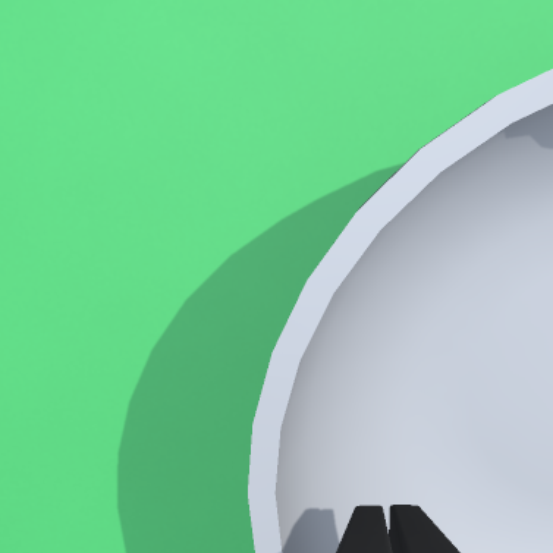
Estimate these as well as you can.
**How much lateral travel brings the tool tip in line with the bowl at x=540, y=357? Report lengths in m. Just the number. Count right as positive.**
0.023

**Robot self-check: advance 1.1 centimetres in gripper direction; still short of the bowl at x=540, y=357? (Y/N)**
Y.

